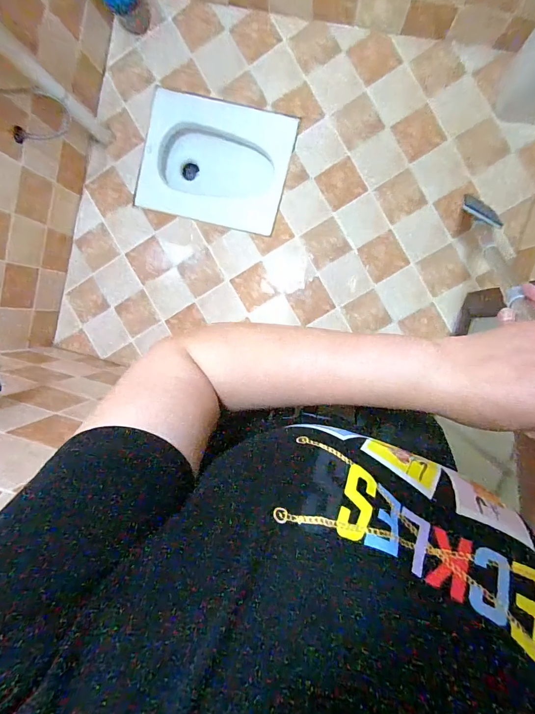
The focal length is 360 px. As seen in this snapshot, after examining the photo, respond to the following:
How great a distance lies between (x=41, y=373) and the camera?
3.281ft

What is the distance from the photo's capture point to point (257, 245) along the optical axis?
4.492 ft

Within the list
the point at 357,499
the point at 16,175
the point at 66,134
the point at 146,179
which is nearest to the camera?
the point at 357,499

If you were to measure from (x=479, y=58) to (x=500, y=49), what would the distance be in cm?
5.8

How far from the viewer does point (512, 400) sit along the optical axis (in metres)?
0.221

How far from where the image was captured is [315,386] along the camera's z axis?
0.886ft

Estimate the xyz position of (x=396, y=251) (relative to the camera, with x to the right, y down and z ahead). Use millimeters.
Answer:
(449, -368, 1242)

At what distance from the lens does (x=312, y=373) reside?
0.894ft

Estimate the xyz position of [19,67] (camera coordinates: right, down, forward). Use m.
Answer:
(-0.663, -0.774, 0.952)

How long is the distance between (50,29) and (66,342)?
105.1cm

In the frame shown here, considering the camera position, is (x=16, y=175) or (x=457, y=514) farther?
(x=16, y=175)

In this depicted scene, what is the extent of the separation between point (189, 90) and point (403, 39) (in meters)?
0.754

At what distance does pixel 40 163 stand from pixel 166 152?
1.507 ft

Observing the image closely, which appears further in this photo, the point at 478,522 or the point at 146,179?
the point at 146,179

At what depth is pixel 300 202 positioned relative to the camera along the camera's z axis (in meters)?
1.323

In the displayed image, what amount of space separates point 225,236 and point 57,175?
0.611 m

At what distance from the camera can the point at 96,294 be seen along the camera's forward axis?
143.6 centimetres

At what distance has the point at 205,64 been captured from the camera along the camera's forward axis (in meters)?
1.274

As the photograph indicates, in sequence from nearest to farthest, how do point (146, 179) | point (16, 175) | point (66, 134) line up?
point (16, 175) → point (66, 134) → point (146, 179)

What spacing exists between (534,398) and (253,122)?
4.747 ft

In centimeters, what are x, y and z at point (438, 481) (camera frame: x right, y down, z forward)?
(9.6, 7.1, 20.1)

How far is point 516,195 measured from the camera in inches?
46.31

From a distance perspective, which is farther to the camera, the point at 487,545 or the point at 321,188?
the point at 321,188
